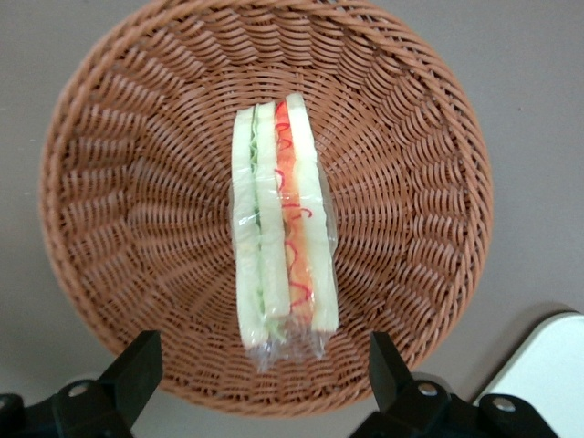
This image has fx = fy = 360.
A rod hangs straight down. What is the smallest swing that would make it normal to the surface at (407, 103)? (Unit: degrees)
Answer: 61°
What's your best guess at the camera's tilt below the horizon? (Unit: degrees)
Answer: 77°
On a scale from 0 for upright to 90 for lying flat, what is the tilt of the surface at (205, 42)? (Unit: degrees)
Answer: 27°
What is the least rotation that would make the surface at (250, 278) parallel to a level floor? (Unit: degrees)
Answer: 37°
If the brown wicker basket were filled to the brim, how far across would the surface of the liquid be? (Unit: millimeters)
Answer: 276 mm
